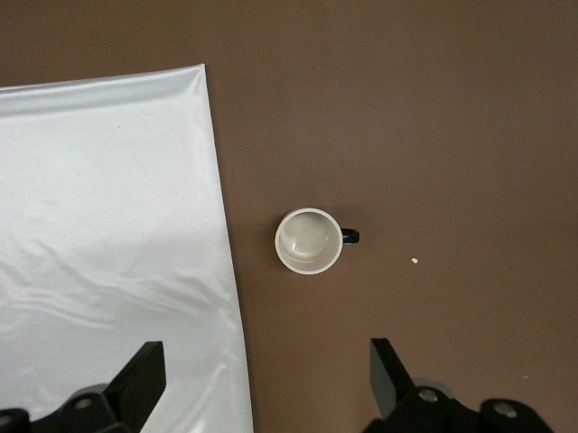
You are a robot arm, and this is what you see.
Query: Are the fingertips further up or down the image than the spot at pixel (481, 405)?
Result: up
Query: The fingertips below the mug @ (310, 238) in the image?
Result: yes
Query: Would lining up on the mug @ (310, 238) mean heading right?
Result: yes
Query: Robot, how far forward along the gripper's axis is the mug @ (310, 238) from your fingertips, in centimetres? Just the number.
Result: 40.8
